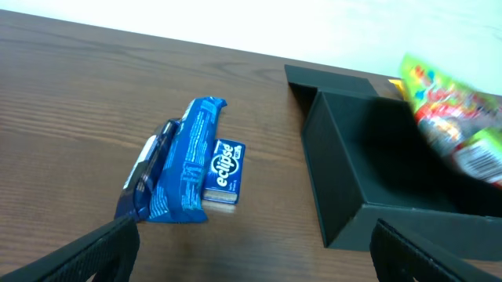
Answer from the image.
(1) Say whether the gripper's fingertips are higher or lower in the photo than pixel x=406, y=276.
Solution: higher
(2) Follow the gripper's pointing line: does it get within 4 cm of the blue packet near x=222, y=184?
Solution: no
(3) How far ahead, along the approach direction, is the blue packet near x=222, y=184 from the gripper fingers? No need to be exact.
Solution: 15 cm
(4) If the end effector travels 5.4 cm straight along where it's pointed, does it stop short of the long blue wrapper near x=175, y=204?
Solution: yes
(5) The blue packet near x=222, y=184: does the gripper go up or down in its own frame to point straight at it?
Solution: down
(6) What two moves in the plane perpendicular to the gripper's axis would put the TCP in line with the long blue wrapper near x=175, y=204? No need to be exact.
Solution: 7 cm to the left, then 8 cm down
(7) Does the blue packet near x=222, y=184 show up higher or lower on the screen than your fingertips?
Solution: higher
